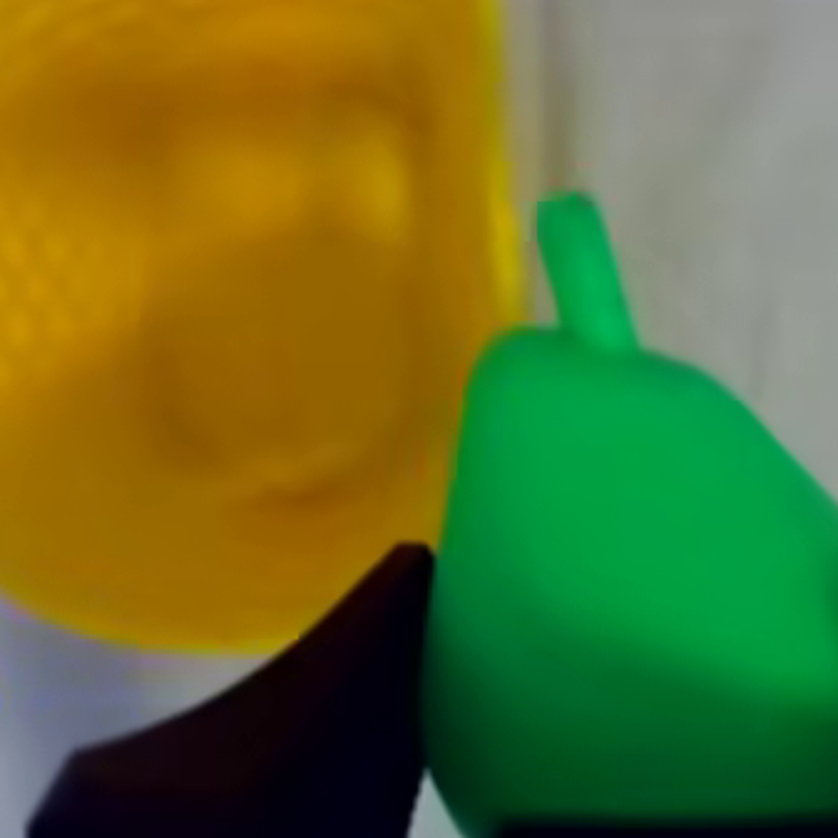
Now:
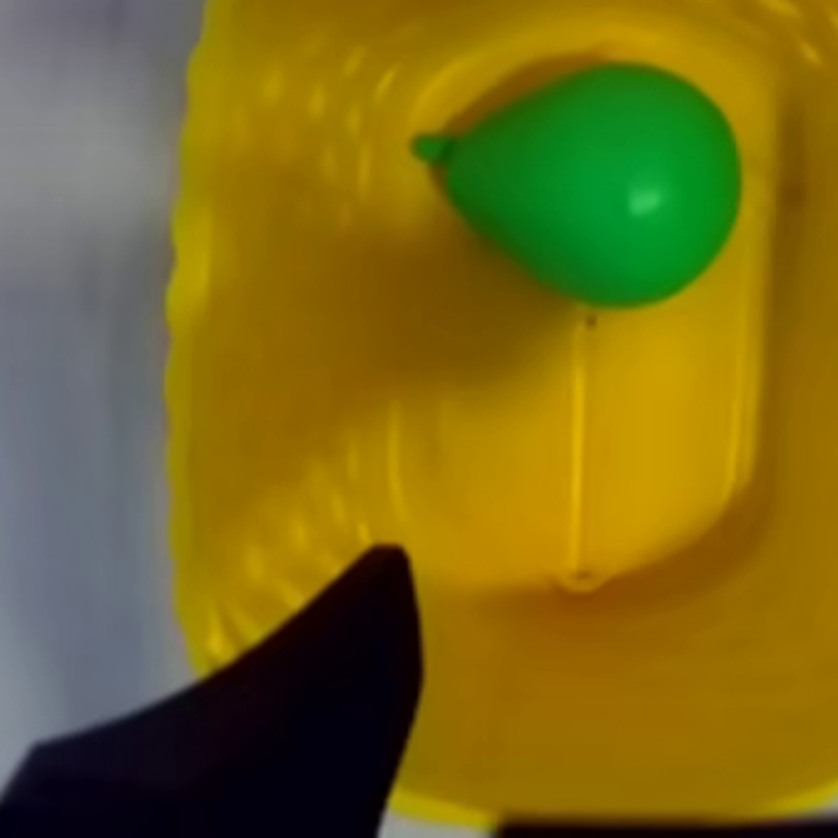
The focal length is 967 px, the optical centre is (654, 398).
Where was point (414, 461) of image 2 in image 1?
[155, 399]
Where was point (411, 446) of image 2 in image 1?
[151, 386]
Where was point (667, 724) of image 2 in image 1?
[318, 567]
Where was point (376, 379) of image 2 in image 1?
[112, 332]
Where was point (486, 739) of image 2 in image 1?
[172, 588]
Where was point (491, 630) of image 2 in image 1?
[217, 526]
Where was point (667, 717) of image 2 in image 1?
[321, 563]
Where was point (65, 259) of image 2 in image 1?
out of view
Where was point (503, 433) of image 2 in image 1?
[221, 366]
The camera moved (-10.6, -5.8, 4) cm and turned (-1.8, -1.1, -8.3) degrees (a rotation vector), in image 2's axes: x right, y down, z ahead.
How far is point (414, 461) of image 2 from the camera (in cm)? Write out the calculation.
In image 1: (155, 399)
Lens distortion: too large to triangulate
Depth ≈ 29.7 cm
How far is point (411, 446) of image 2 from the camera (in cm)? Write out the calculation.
In image 1: (151, 386)
Lens distortion: too large to triangulate
Depth ≈ 29.6 cm
